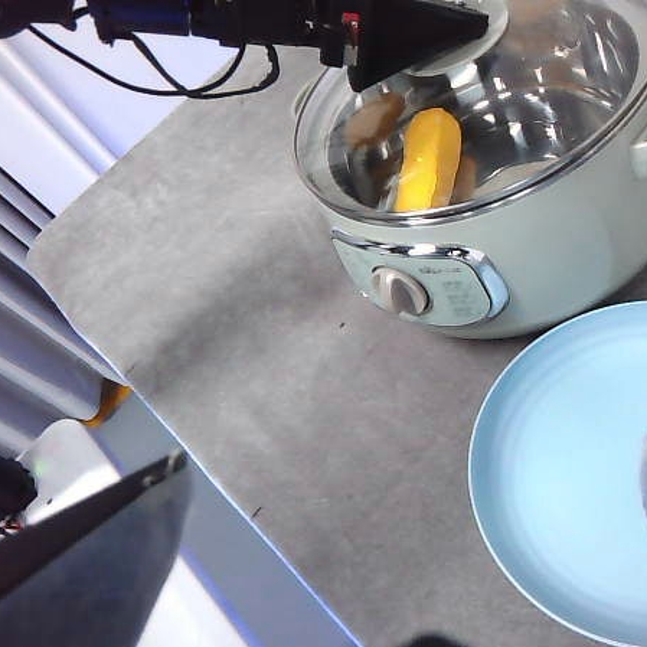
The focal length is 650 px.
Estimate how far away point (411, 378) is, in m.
0.47
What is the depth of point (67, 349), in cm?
157.1
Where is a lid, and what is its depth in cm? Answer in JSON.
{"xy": [512, 108], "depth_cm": 49.9}
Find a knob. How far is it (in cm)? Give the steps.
Position in the image: (399, 291)
Endpoints: (372, 279), (427, 307)
Size in the image = sqrt((427 - 372)^2 + (307 - 279)^2) = 62 px
True size ≈ 4.0 cm
Depth = focal length * true size / size in the image = 650 * 4.0 / 62 = 41.9 cm
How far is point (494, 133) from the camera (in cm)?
50.8
